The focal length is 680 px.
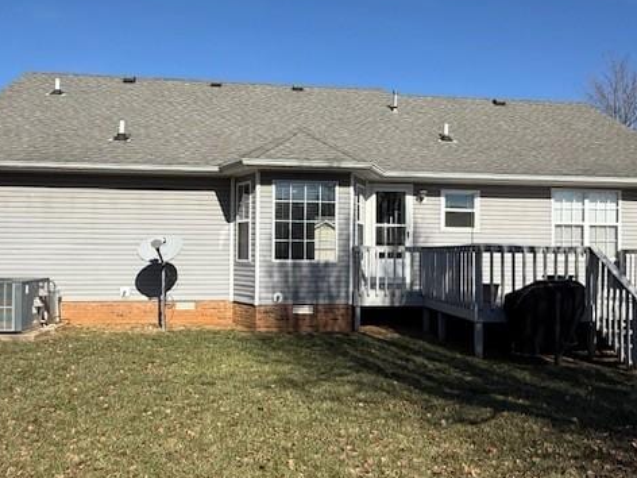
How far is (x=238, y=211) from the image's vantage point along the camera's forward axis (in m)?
13.0

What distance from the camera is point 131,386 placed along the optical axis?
24.4 ft

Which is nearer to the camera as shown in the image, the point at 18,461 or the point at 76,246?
the point at 18,461

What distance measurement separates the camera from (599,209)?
1413 centimetres

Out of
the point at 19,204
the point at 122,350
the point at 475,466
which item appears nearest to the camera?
the point at 475,466

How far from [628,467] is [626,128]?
1322 centimetres

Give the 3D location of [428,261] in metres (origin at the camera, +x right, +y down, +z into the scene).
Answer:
(1.89, 0.38, 11.70)

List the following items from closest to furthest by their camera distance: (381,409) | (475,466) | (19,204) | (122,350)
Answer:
(475,466)
(381,409)
(122,350)
(19,204)

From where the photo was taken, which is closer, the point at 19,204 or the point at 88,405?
the point at 88,405

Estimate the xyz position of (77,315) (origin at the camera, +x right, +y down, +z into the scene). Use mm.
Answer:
(-4434, 1405, 12725)

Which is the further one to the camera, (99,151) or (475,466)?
(99,151)

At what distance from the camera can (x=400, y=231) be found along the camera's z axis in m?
13.7

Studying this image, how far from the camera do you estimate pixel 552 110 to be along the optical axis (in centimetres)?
1701

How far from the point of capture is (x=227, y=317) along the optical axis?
13.0m

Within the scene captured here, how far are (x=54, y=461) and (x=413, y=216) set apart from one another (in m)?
9.67

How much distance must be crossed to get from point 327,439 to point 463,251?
17.5 ft

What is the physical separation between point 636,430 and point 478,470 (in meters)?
1.93

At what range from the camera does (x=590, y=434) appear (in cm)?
568

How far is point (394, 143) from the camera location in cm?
1421

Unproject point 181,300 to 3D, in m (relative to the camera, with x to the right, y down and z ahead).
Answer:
(-2.58, 1.16, 12.97)

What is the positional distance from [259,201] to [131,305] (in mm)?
3221

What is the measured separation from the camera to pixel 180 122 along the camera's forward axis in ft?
46.7

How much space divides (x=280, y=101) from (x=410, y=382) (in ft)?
31.2
